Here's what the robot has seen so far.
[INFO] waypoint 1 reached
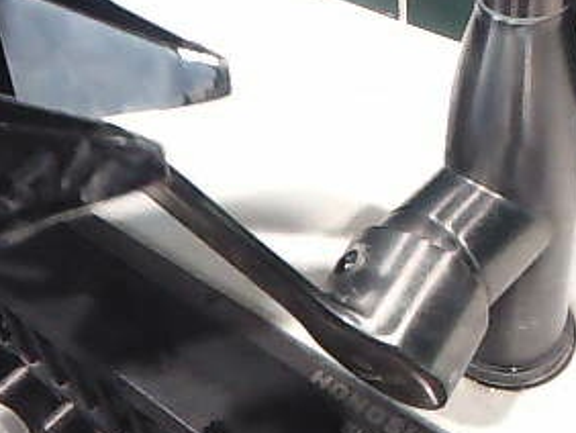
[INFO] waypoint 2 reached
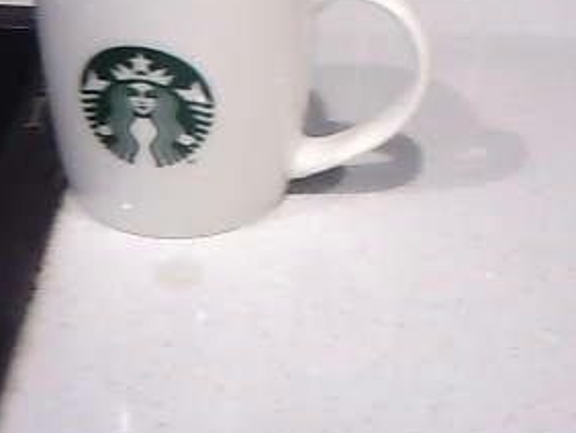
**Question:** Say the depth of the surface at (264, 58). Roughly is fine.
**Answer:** roughly 266 mm

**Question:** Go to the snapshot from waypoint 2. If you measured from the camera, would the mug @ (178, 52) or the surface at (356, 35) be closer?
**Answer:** the mug @ (178, 52)

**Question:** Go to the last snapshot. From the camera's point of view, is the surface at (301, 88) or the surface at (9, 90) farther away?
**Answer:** the surface at (9, 90)

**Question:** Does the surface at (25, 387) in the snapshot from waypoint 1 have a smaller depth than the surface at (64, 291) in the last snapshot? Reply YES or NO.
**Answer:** NO

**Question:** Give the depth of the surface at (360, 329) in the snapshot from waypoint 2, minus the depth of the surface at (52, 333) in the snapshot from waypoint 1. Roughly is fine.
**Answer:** -82 mm

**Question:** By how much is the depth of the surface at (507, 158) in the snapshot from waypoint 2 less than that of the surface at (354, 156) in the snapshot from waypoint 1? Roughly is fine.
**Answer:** 57 mm

